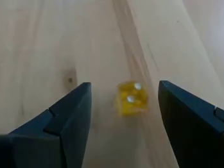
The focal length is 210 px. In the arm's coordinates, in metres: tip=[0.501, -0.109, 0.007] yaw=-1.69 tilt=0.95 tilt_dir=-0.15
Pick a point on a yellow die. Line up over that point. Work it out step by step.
Yellow die: pixel (131, 99)
Where the gripper would land: (127, 97)
Offset right in the image ≈ 0.001 m
Offset up in the image ≈ -0.001 m
Image right, in the arm's axes = (cos(yaw), sin(yaw)) = (cos(-1.69), sin(-1.69)) = (-0.119, -0.993)
Image up, in the arm's axes = (-sin(yaw), cos(yaw)) = (0.993, -0.119)
Move = offset right * image right + offset up * image up = 0.001 * (-0.119, -0.993) + (-0.001) * (0.993, -0.119) = (-0.001, -0.001) m
New position = tip + move = (0.501, -0.109) + (-0.001, -0.001) = (0.500, -0.110) m
Length of the move = sqrt((-0.001)^2 + (-0.001)^2) = 0.001 m
Lined up before moving (within 0.02 m)? 0.001 < 0.02, so yes
